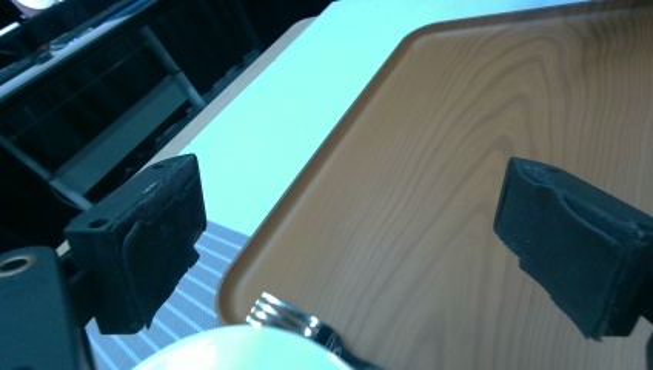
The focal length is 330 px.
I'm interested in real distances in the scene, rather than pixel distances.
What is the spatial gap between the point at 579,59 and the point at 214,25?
190.6 centimetres

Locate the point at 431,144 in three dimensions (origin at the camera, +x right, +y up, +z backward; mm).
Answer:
(84, 31, -261)

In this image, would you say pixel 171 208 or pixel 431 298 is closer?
pixel 171 208

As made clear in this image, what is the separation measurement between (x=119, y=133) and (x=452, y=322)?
6.418ft

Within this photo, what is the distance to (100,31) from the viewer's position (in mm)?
1189

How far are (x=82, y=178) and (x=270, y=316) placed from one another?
1.787m

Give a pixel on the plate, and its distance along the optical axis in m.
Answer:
(231, 350), 0.171 m

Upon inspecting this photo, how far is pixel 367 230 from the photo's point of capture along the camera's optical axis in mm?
227

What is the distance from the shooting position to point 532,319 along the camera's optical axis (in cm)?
15.5

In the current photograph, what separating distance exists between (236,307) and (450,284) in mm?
136

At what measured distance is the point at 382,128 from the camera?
0.978 feet

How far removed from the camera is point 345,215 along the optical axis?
9.58 inches

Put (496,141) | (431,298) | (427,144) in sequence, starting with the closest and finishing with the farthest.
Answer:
(431,298) → (496,141) → (427,144)

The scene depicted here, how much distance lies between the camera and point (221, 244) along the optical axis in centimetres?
28.0

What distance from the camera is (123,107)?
1.743 m

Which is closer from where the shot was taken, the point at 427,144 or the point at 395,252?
the point at 395,252

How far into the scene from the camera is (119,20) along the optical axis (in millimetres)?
1225

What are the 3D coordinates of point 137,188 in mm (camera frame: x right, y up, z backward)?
(-43, -1, -76)
